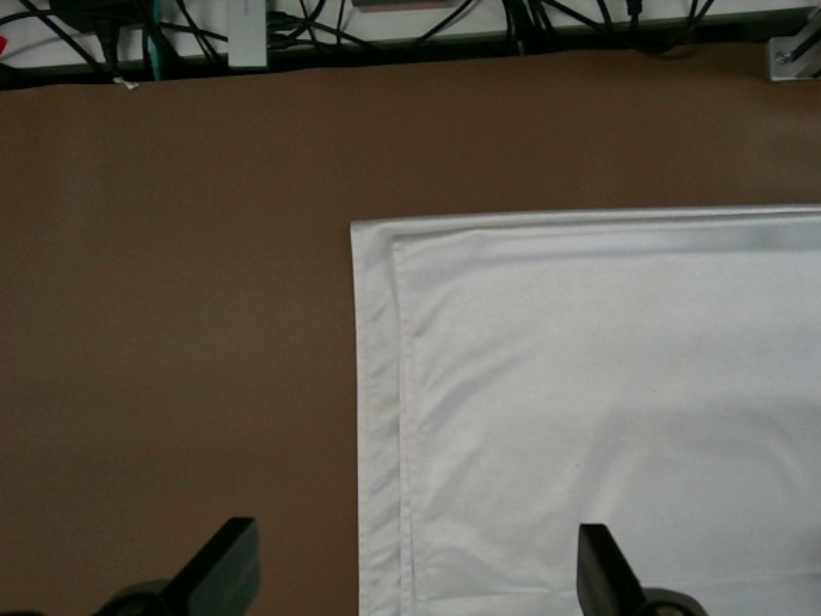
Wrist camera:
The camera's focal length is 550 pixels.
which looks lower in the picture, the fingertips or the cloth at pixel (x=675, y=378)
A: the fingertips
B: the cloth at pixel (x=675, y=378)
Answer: A
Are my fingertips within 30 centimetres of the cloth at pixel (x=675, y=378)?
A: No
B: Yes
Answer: A
